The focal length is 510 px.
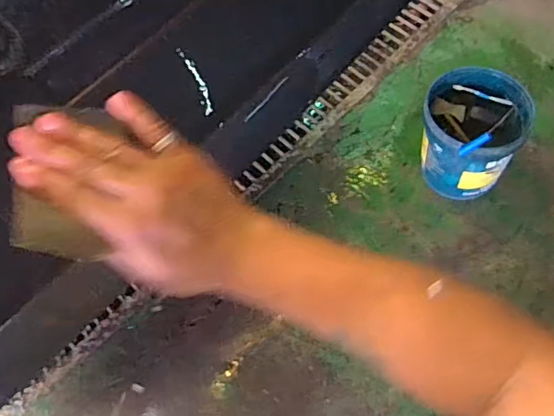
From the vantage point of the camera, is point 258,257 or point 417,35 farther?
point 417,35

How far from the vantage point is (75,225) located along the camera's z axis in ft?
1.161

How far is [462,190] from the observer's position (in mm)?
1584

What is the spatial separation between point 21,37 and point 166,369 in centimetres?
131.3

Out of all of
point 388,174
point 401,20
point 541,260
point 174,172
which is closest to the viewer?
point 174,172

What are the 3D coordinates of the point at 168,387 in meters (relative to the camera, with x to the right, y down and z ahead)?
(-0.309, 0.518, 1.521)

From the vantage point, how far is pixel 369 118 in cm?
186.9

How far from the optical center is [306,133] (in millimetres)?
1930

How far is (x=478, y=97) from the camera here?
1507 mm

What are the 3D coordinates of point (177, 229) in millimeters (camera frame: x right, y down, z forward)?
(-68, 15, 364)

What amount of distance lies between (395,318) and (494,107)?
1272 millimetres

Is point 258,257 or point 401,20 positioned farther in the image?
point 401,20

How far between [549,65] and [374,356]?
193.8 centimetres

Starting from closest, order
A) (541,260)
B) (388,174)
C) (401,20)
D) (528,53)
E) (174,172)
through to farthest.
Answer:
(174,172)
(541,260)
(388,174)
(528,53)
(401,20)

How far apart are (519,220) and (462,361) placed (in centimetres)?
133.4

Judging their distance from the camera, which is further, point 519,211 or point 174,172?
point 519,211

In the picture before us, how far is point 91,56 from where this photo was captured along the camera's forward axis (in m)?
0.397

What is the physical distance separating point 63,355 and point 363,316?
4.851ft

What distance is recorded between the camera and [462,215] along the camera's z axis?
1.612m

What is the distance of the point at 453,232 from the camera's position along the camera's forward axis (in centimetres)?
164.9

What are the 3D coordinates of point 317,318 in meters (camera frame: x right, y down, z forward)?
(0.031, 0.084, 0.386)

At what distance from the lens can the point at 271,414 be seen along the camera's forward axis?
1.451 meters

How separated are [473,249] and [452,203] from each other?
6.38 inches
